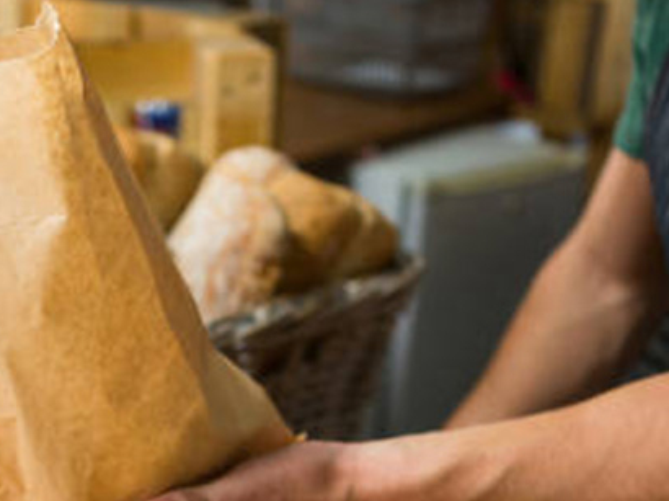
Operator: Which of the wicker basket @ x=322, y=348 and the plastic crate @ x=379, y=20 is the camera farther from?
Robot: the plastic crate
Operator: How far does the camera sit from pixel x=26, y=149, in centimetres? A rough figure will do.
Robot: 112 centimetres
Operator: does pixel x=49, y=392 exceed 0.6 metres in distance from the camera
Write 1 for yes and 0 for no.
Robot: 1
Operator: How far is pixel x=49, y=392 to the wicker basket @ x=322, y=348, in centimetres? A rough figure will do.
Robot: 54 centimetres
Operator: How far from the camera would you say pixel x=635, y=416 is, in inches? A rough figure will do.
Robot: 50 inches
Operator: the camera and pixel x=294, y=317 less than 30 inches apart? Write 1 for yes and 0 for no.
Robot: 0
